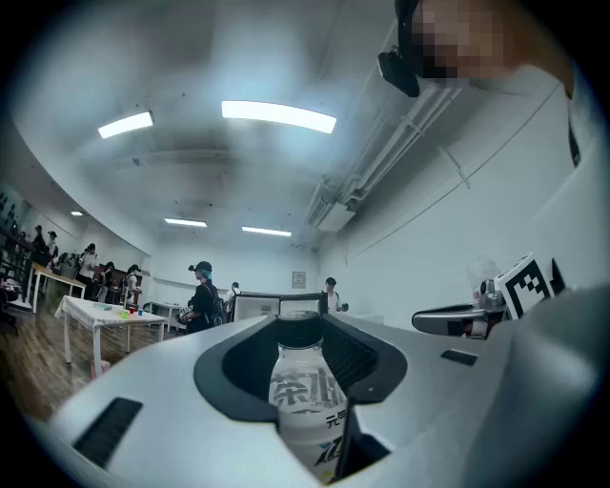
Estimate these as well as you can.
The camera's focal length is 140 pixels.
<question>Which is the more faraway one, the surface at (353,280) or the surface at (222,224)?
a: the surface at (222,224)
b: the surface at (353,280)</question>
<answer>a</answer>
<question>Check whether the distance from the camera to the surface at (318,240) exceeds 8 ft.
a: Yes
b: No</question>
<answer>a</answer>
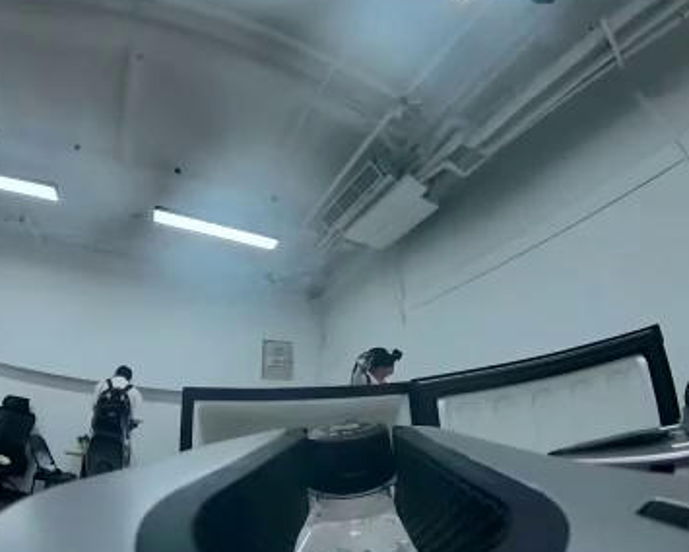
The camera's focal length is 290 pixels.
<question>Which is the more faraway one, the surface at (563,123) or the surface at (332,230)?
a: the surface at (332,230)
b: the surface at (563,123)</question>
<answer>a</answer>
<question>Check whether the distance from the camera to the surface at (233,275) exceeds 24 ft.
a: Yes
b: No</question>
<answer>b</answer>
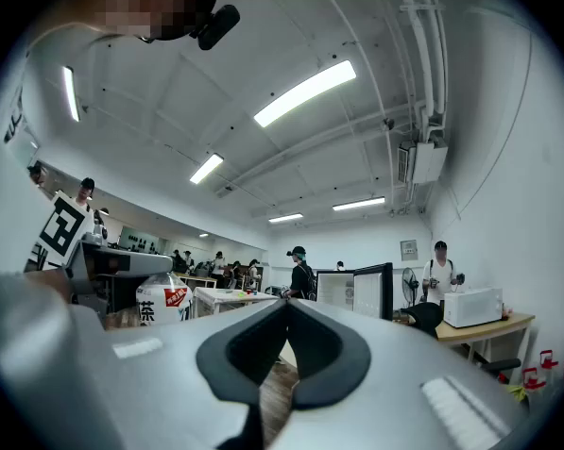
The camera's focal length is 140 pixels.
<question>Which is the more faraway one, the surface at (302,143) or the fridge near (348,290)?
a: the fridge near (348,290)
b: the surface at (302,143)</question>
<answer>b</answer>
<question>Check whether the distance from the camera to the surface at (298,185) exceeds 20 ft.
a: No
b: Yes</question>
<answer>a</answer>
